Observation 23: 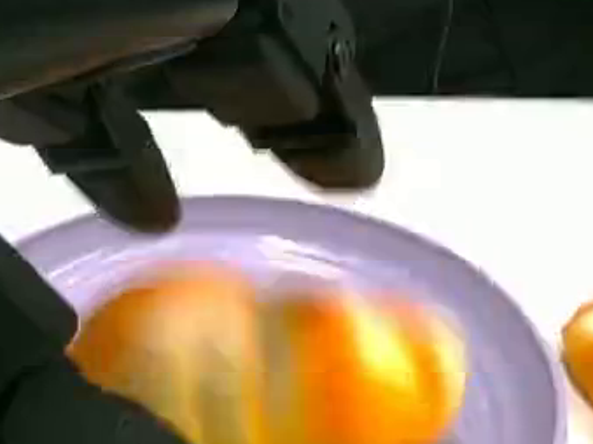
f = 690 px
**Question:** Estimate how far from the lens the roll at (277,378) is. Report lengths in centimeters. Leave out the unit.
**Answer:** 15.0

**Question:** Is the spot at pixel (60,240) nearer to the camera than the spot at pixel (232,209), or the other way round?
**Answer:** spot at pixel (60,240)

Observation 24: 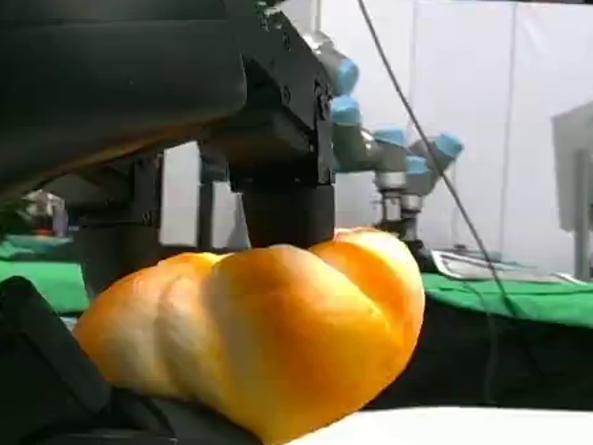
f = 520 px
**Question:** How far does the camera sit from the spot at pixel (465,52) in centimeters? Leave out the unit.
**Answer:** 211.0

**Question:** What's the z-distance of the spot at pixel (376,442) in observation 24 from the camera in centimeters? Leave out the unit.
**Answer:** 43.0

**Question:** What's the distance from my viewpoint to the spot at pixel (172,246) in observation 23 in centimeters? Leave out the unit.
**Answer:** 29.0

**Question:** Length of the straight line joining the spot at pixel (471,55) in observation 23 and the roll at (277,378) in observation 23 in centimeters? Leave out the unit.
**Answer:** 71.2

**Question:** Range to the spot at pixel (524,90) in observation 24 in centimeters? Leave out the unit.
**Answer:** 211.6

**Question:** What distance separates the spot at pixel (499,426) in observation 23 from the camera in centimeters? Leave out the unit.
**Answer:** 21.1

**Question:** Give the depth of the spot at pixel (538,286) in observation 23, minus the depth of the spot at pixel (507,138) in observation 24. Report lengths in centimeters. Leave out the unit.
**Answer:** -179.8

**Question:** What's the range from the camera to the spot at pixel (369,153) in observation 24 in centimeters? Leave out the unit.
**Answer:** 123.3

